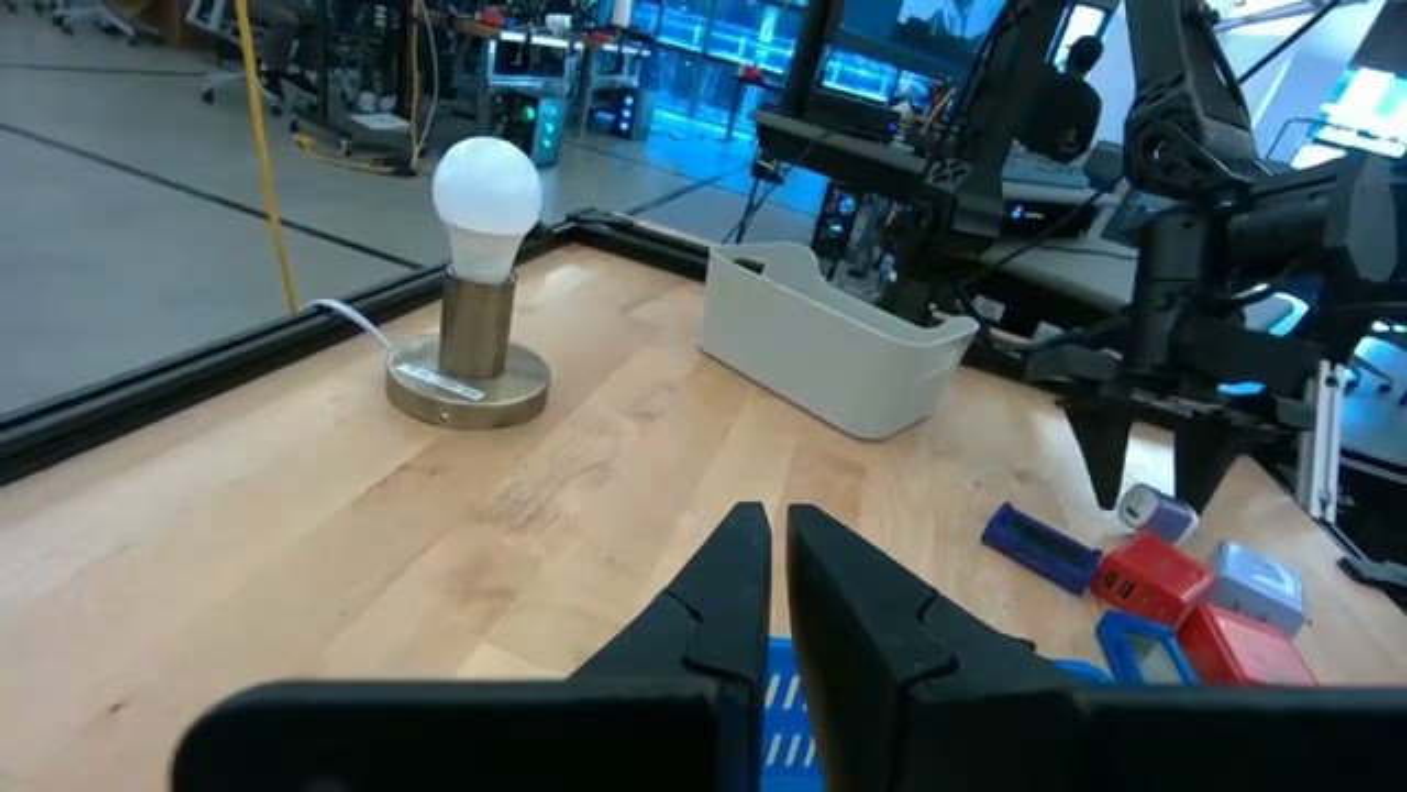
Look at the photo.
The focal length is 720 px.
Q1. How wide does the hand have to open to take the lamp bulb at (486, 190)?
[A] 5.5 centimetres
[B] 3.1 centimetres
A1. [A]

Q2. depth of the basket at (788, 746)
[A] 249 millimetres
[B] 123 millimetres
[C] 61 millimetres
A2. [A]

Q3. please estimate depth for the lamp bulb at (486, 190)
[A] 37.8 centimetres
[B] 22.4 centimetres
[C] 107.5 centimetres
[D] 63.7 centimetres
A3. [A]

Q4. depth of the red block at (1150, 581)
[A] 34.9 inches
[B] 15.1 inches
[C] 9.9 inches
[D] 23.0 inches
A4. [B]

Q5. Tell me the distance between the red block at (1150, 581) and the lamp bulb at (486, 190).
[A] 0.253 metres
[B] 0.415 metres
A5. [B]

